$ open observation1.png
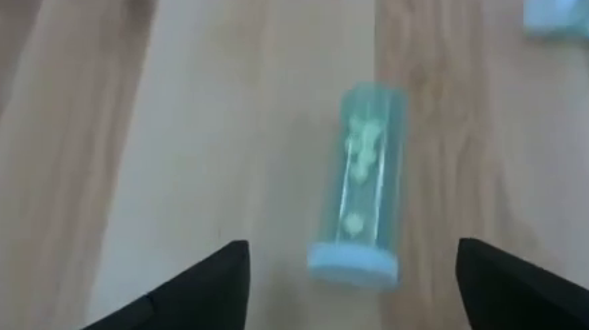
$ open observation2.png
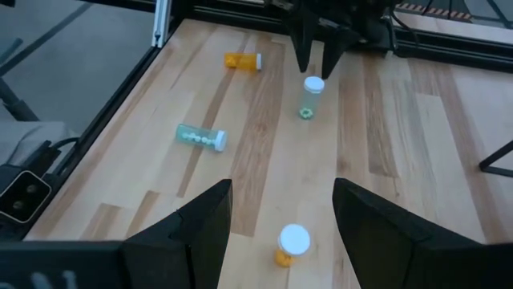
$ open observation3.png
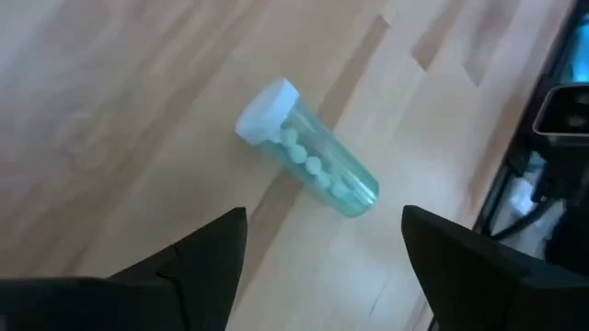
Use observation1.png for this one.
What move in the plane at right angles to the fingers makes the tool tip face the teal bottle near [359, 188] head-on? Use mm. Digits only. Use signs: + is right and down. [5, -5]
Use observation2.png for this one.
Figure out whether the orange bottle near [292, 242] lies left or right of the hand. right
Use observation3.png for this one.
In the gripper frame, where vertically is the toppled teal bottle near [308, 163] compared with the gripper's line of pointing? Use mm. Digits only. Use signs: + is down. -18
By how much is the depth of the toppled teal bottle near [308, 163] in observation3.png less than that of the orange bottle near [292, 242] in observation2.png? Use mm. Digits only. 106
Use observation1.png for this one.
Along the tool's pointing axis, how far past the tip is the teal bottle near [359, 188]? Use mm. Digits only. 40
